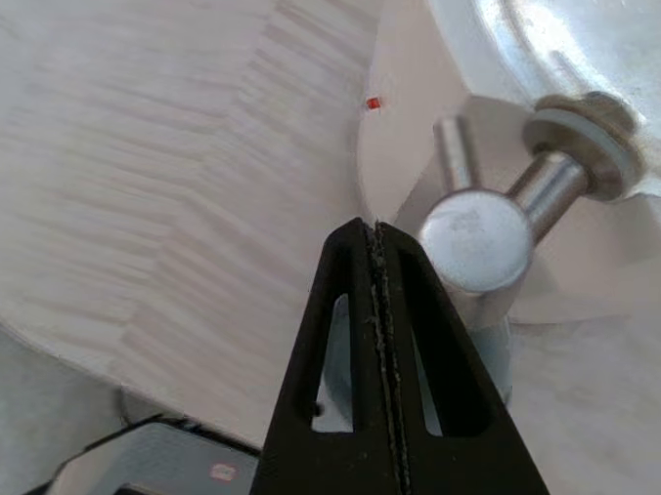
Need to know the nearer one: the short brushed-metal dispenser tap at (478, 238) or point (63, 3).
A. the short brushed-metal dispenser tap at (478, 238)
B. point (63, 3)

A.

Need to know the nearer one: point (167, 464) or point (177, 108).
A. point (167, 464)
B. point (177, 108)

B.

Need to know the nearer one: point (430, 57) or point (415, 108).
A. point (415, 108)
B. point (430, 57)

B.

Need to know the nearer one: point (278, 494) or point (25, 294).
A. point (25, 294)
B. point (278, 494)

B.

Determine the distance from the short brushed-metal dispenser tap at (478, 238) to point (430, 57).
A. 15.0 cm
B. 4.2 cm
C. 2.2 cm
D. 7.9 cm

D.

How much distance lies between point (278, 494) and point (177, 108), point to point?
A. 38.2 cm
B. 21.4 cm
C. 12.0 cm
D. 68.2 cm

A.

